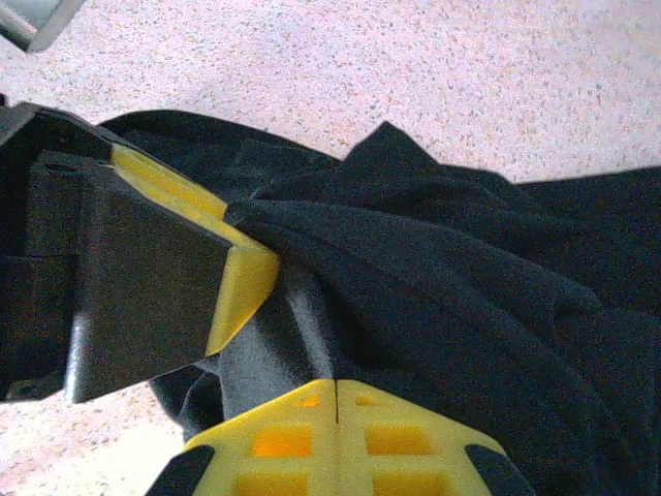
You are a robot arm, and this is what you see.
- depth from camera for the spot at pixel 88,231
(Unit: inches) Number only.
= 3.6
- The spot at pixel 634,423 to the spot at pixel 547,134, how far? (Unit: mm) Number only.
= 198
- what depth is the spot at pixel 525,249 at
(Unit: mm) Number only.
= 233
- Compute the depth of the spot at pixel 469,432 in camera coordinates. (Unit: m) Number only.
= 0.066
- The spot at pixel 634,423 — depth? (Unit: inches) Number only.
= 7.4
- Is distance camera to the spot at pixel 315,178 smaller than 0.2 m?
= No.
